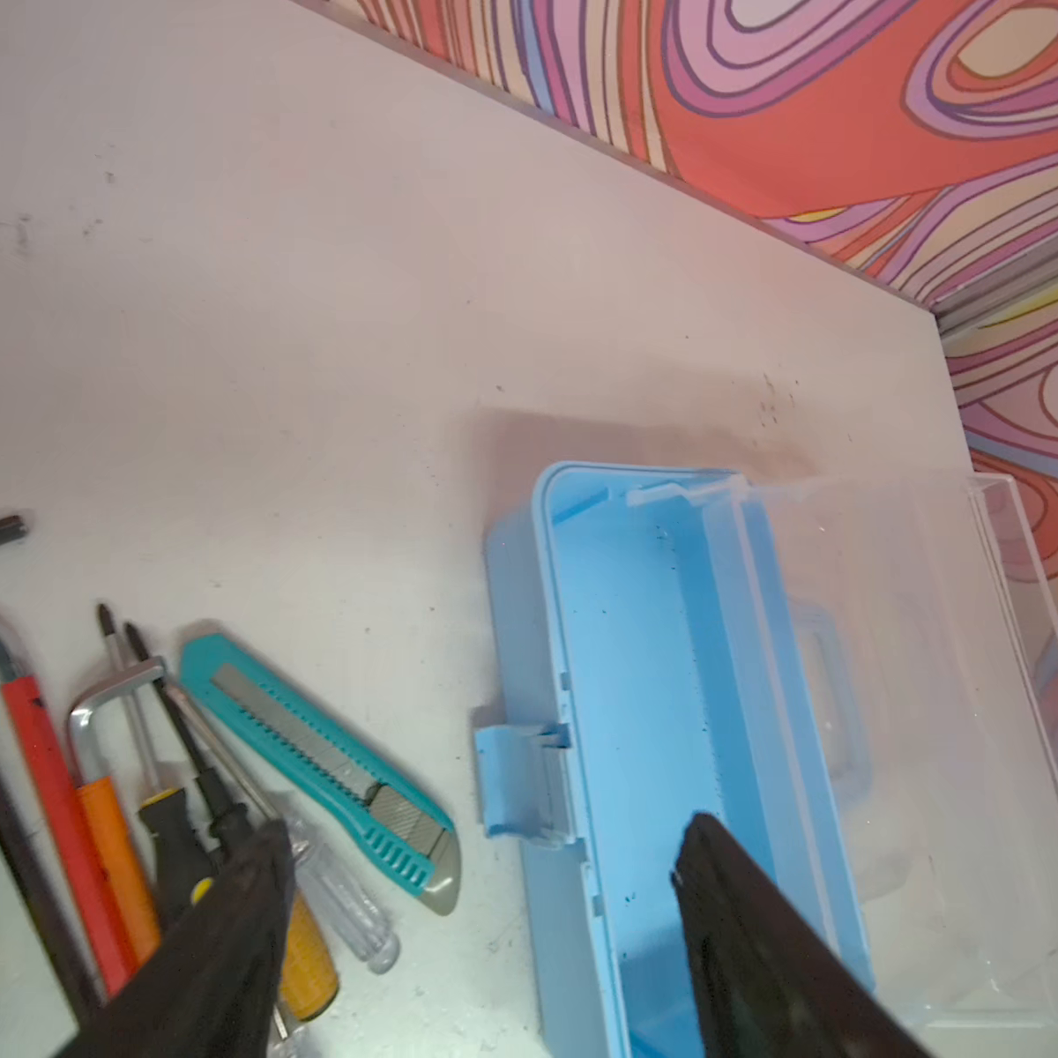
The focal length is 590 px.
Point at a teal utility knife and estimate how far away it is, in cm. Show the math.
Position in the image: (398, 824)
Edge pixels: (194, 640), (459, 884)
Size in pixels = sqrt((459 - 194)**2 + (884 - 640)**2) = 360 px
True size ~ 15.6 cm
Depth = focal length * true size / size in pixels = 590 * 15.6 / 360 = 25.6 cm
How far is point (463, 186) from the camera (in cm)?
40.0
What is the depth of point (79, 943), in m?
0.215
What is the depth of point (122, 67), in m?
0.313
